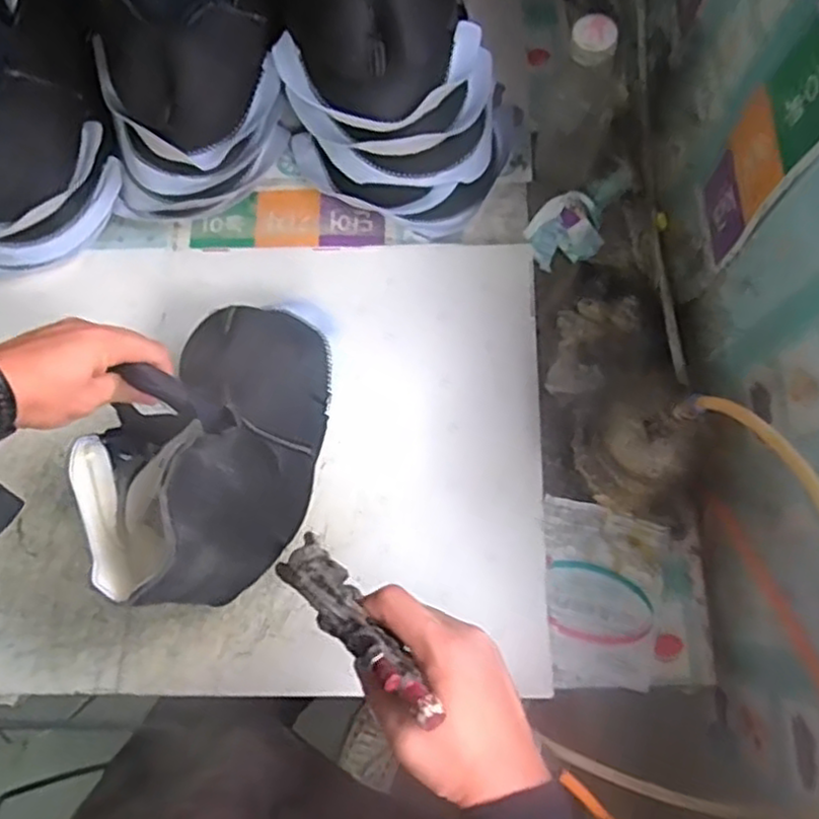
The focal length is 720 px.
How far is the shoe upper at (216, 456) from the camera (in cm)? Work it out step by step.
Edge pixels: (216, 311), (214, 607)
Actual span ≈ 24.8 cm
Span in the image = sqrt((216 - 214)^2 + (607 - 311)^2) = 296 px
Depth = focal length * actual span / span in the image = 720 * 24.8 / 296 = 60.3 cm
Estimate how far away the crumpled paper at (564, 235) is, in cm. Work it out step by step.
Edge pixels: (525, 239), (597, 207)
Actual span ≈ 8.2 cm
Span in the image = sqrt((597 - 525)^2 + (239 - 207)^2) = 79 px
Depth = focal length * actual span / span in the image = 720 * 8.2 / 79 = 74.7 cm
